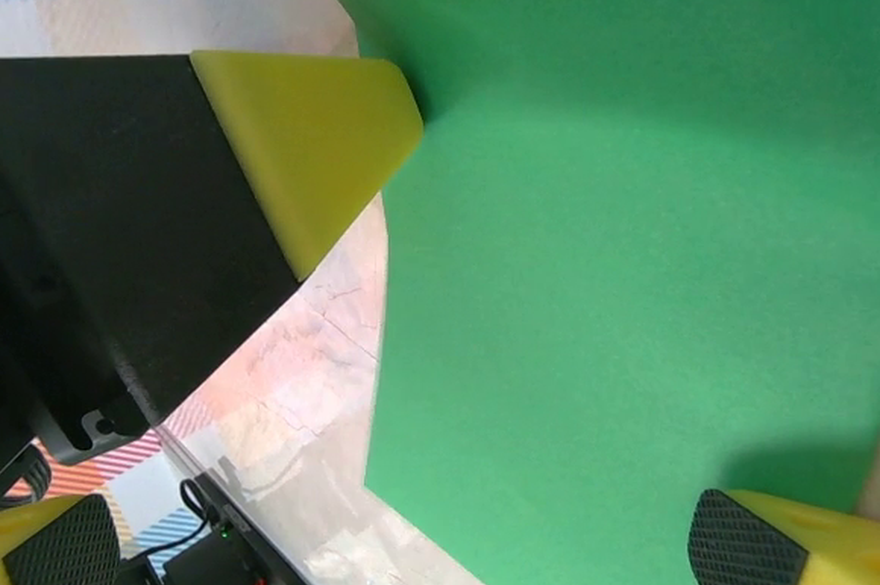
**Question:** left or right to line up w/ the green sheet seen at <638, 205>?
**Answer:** right

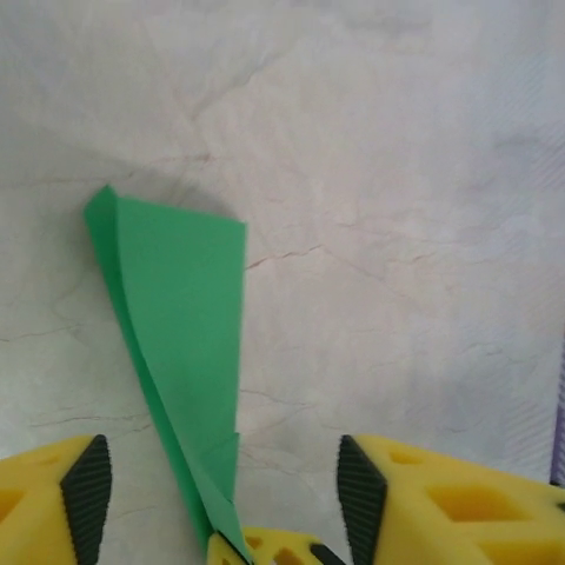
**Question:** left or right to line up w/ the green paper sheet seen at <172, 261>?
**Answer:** left

